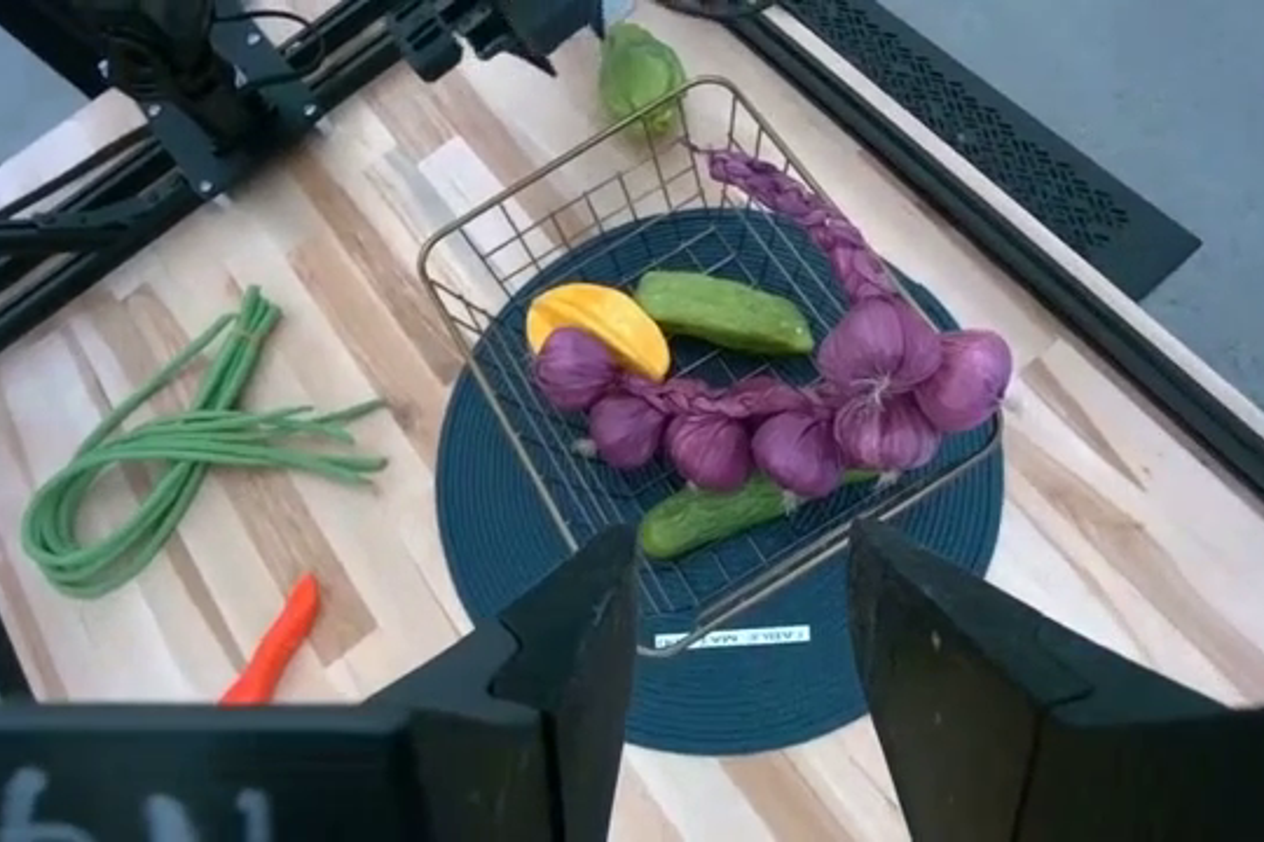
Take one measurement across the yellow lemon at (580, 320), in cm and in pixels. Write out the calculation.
Physical span: about 9.2 cm
Opposite edges: (530, 309), (665, 341)
Span in the image = sqrt((665 - 530)^2 + (341 - 309)^2) = 139 px
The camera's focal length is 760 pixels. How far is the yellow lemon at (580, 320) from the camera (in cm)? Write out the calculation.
Distance = focal length * physical span / span in the image = 760 * 9.2 / 139 = 50.3 cm
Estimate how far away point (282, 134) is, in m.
0.633
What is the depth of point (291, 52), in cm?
66.2
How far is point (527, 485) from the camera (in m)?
0.530
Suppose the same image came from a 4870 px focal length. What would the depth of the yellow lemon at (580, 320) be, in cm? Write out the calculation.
Distance = focal length * physical span / span in the image = 4870 * 9.2 / 139 = 322.3 cm
